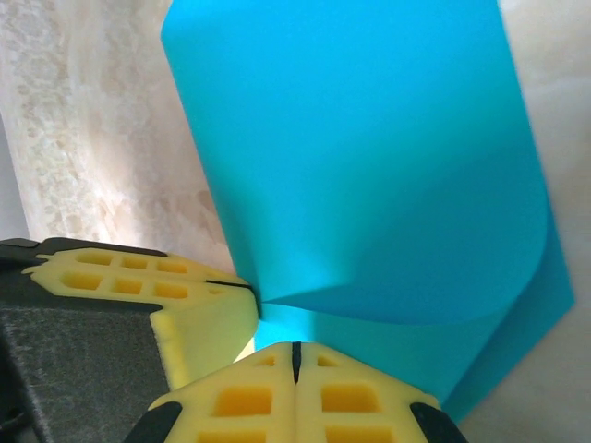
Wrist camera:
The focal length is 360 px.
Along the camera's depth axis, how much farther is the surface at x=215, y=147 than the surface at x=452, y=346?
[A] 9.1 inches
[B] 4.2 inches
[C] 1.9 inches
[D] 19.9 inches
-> [C] 1.9 inches
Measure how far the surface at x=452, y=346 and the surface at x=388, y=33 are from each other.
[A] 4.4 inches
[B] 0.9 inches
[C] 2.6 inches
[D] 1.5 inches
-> [C] 2.6 inches
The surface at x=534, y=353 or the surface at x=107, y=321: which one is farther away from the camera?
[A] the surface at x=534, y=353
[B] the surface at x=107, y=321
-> [B] the surface at x=107, y=321
